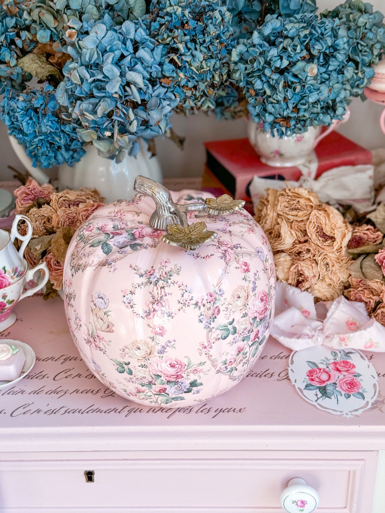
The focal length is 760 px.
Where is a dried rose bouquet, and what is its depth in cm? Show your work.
Location: (53, 223)
Endpoints: (46, 294), (57, 192)
Span in pixels = √((57 − 46)² + (294 − 192)²) = 103 px
Physical span ≈ 12.7 cm
Distance from the camera = focal length × physical span ÷ span in pixels = 760 × 12.7 ÷ 103 = 93.7 cm
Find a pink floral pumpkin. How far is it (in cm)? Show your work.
Location: (168, 303)
Endpoints: (63, 275), (268, 328)
Span in pixels = √((268 − 63)² + (328 − 275)²) = 212 px
Physical span ≈ 21.8 cm
Distance from the camera = focal length × physical span ÷ span in pixels = 760 × 21.8 ÷ 212 = 78.2 cm
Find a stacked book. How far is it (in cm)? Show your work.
Location: (248, 164)
Endpoints: (203, 173), (370, 152)
Span in pixels = √((370 − 203)² + (173 − 152)²) = 168 px
Physical span ≈ 24.4 cm
Distance from the camera = focal length × physical span ÷ span in pixels = 760 × 24.4 ÷ 168 = 110.4 cm
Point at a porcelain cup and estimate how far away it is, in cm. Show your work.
Location: (287, 144)
Endpoints: (254, 148), (347, 120)
Span in pixels = √((347 − 254)² + (148 − 120)²) = 97 px
Physical span ≈ 13.5 cm
Distance from the camera = focal length × physical span ÷ span in pixels = 760 × 13.5 ÷ 97 = 105.8 cm
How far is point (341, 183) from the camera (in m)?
1.058
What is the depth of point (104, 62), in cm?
82.3
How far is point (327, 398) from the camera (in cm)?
83.6
